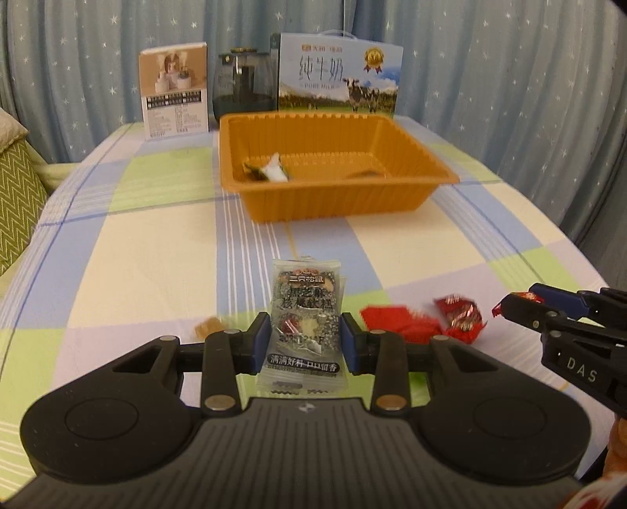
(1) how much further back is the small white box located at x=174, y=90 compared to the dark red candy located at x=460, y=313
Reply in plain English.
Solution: Around 9.5 inches deeper.
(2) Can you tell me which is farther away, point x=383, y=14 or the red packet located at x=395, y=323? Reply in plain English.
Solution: Point x=383, y=14 is the farther one.
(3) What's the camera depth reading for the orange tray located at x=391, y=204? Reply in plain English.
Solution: Estimated at 13.4 inches.
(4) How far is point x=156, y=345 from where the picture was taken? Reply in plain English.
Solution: It's roughly 3.3 inches from the lens.
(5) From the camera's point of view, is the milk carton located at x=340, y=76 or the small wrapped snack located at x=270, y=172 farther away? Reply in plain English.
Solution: It's the milk carton.
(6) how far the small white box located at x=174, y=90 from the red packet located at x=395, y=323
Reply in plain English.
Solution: 21.6 inches or so.
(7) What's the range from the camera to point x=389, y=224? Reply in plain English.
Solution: Somewhere near 13.4 inches.
